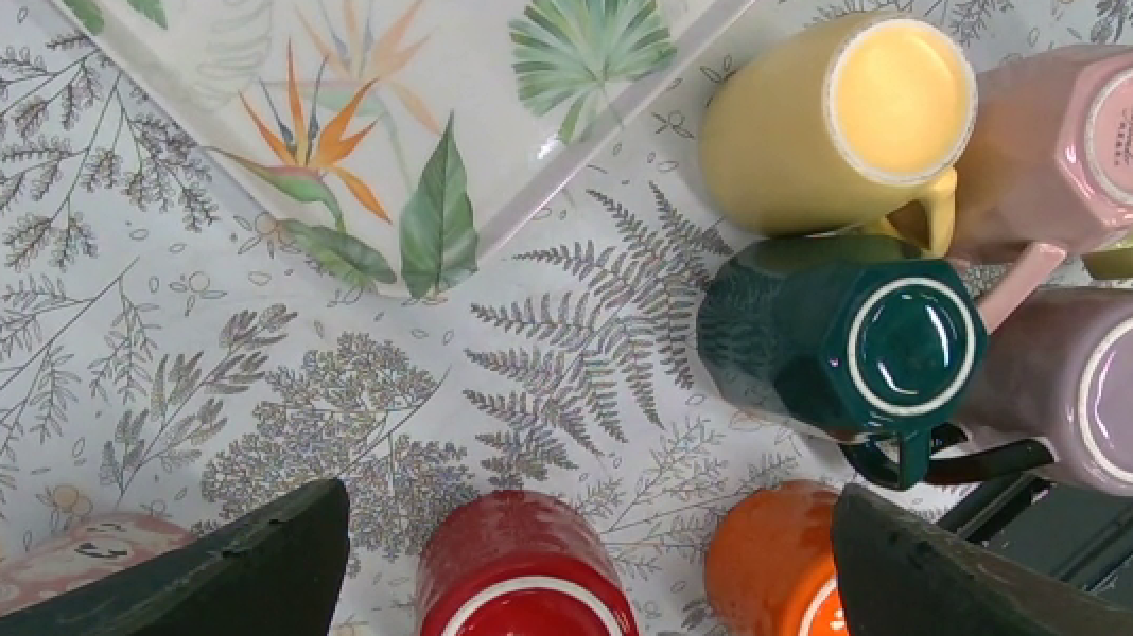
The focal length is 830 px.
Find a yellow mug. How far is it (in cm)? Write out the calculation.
Pixel: (843, 128)
Edges: (825, 229), (851, 16)
Apparent size = sqrt((851 - 825)**2 + (229 - 16)**2) = 215 px
Physical size ~ 7.5 cm
Depth = focal length * physical size / apparent size = 830 * 7.5 / 215 = 29.0 cm
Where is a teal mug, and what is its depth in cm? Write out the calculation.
Pixel: (849, 340)
Edges: (795, 425), (888, 239)
Apparent size = sqrt((888 - 795)**2 + (425 - 239)**2) = 208 px
Physical size ~ 7.4 cm
Depth = focal length * physical size / apparent size = 830 * 7.4 / 208 = 29.5 cm
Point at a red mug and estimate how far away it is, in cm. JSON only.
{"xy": [529, 632], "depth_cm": 29.4}
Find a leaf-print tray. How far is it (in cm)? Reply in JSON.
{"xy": [402, 58], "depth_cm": 33.8}
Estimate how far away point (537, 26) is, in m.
0.345
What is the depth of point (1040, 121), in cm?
28.6
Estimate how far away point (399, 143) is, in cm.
34.4
